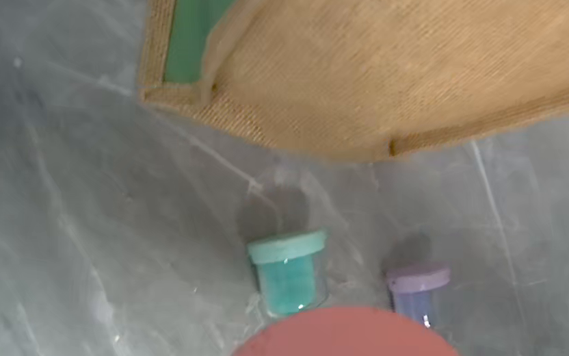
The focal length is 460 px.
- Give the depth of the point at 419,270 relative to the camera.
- 299 mm.
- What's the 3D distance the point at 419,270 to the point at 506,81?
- 148 mm.
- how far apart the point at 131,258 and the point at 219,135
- 76 mm.
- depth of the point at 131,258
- 244 mm.
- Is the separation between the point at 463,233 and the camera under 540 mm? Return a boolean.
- True
